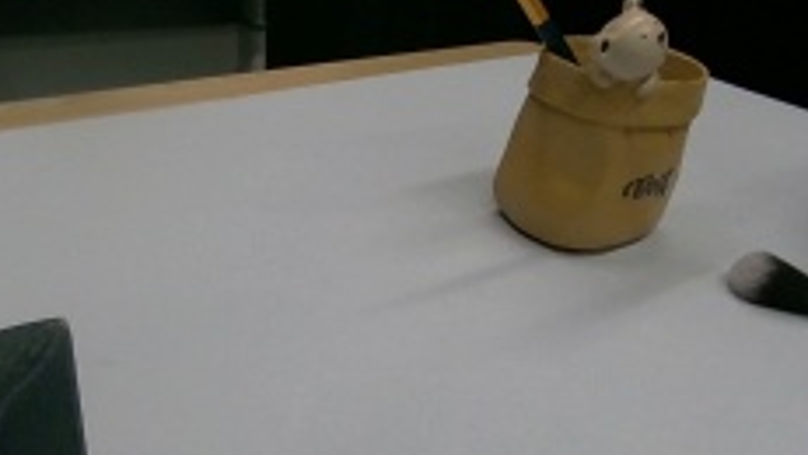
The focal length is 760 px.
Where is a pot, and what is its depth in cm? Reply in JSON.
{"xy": [592, 155], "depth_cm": 31.5}
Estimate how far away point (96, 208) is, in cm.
33.3
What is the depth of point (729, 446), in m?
0.24
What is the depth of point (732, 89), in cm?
61.1
